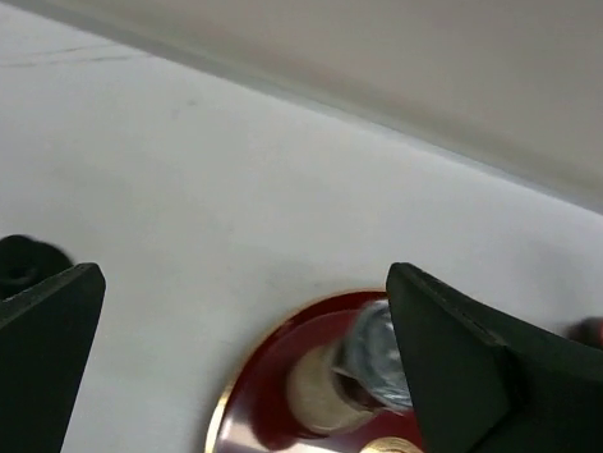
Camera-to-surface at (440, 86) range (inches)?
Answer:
approximately 21.1 inches
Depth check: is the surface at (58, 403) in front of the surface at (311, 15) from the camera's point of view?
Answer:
yes
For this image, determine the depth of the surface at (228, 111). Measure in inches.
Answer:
approximately 19.8 inches
